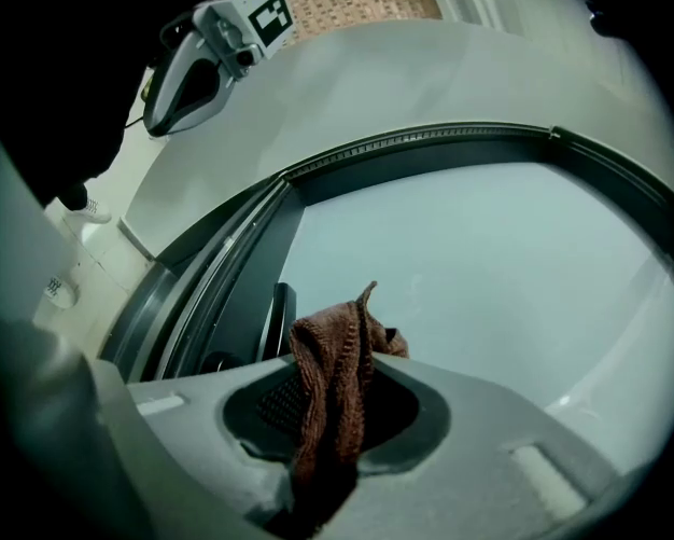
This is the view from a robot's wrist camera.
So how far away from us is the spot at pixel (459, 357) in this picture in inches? Around 3.5 in.
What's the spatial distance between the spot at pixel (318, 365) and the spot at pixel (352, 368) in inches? About 0.7 in.
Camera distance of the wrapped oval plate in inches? There isn't a wrapped oval plate in this view.
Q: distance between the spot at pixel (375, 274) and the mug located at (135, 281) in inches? There isn't a mug in this view.
